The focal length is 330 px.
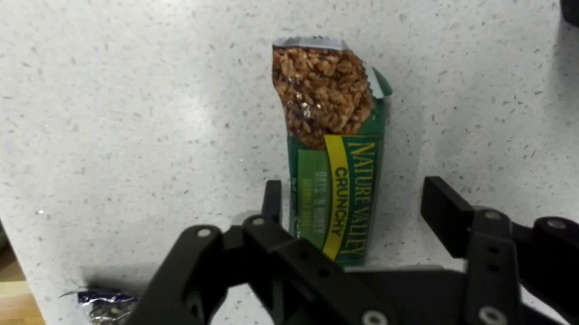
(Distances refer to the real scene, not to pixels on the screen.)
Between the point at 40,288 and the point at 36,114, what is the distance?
0.108 meters

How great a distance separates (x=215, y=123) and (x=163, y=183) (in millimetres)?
44

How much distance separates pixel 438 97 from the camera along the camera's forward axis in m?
0.160

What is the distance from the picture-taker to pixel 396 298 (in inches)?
3.31

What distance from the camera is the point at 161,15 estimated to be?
0.143 metres

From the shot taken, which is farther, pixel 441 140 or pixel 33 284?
pixel 33 284

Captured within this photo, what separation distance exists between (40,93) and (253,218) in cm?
12.0

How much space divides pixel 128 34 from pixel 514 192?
0.209 metres

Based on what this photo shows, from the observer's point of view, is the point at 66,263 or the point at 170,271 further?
the point at 66,263

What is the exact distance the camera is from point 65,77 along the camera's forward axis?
15.1 centimetres

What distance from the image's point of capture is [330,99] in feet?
0.461

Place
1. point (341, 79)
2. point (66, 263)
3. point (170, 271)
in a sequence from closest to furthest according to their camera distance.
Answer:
point (170, 271)
point (341, 79)
point (66, 263)

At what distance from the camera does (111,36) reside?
0.476ft

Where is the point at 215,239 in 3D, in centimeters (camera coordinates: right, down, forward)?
(-2.5, 2.7, 10.8)

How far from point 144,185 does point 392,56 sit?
139 millimetres

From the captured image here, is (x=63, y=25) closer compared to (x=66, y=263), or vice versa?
(x=63, y=25)

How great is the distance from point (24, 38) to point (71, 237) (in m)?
0.103

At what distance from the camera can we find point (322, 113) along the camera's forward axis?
140 mm

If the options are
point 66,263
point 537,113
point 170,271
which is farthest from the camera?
point 66,263

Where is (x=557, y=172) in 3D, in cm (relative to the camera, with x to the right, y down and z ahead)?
(14.2, 0.7, 17.7)

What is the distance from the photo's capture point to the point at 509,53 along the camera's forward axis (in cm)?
15.3

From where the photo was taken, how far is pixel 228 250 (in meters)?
0.114

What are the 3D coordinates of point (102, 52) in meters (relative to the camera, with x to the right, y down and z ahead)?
(-0.085, -0.048, 0.147)
